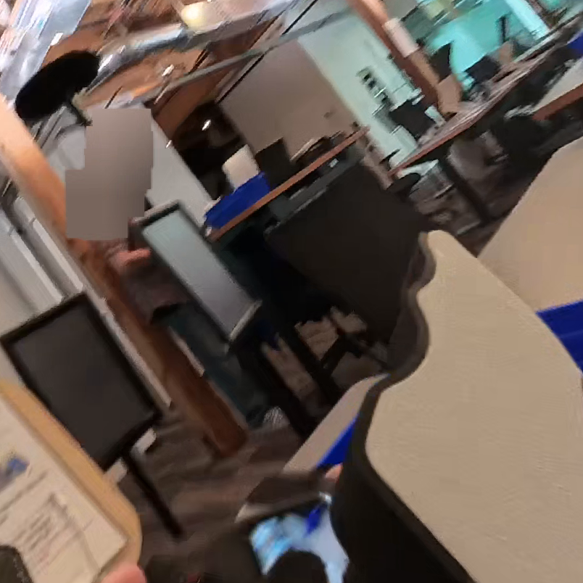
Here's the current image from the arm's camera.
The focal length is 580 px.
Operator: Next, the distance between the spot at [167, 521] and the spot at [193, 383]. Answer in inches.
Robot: 87.4
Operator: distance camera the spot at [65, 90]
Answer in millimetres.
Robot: 2112
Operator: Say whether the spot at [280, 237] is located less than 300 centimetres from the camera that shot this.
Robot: yes
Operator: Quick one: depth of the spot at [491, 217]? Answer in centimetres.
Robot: 469.4
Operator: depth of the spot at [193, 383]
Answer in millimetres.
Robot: 3319
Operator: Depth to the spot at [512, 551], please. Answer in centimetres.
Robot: 7.2
